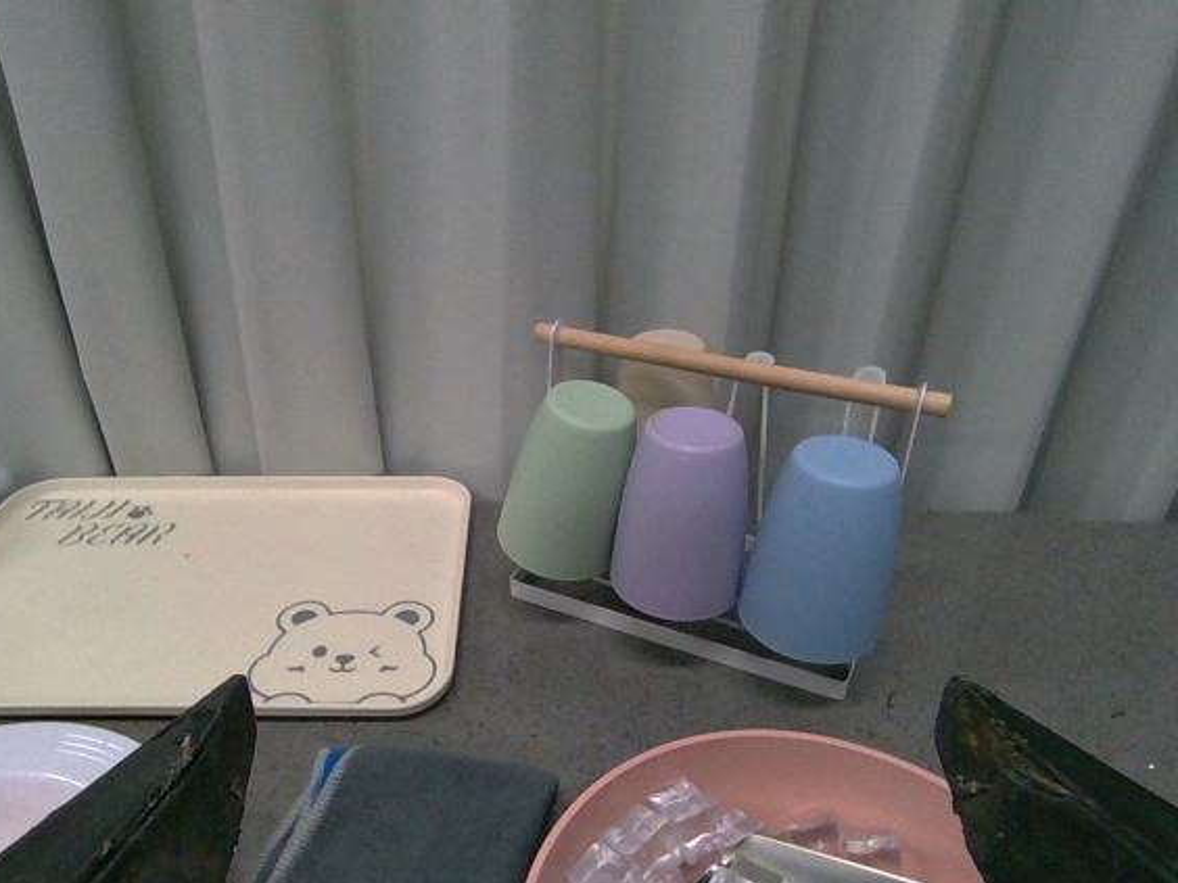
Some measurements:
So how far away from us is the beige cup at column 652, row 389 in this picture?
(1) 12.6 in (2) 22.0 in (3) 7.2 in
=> (2)
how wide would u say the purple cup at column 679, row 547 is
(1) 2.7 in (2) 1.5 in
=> (1)
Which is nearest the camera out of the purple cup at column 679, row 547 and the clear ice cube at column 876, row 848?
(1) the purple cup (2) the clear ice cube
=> (2)
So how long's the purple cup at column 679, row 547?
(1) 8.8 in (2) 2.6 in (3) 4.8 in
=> (3)
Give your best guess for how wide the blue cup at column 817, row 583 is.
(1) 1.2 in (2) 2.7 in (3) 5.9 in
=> (2)
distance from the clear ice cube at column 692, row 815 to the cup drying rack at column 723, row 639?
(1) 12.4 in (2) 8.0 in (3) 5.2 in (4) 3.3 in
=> (2)
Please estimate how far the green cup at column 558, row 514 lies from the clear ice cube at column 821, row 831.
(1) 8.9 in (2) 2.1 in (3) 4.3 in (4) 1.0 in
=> (1)
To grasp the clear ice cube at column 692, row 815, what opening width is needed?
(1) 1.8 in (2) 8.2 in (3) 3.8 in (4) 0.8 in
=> (4)
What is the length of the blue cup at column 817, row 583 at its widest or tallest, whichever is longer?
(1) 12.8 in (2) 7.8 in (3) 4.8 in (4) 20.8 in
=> (3)
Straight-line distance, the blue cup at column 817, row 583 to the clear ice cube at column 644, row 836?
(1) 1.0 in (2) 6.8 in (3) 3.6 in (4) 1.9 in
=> (2)
